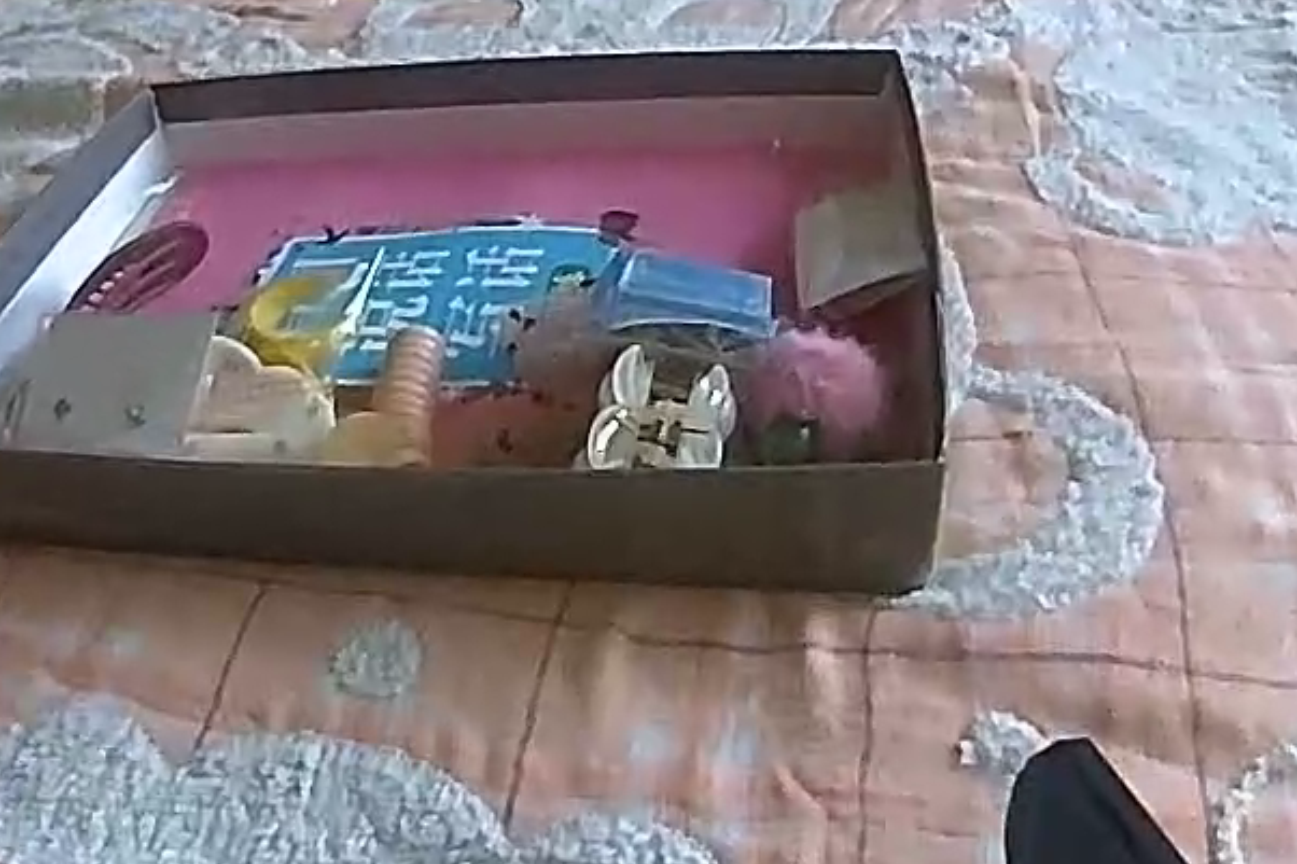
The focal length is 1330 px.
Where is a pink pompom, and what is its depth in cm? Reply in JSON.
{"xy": [813, 393], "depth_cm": 31.3}
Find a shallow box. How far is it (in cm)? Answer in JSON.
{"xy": [442, 138], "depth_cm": 50.7}
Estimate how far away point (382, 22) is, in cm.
63.7
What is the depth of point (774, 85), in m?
0.467
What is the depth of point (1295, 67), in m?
0.484
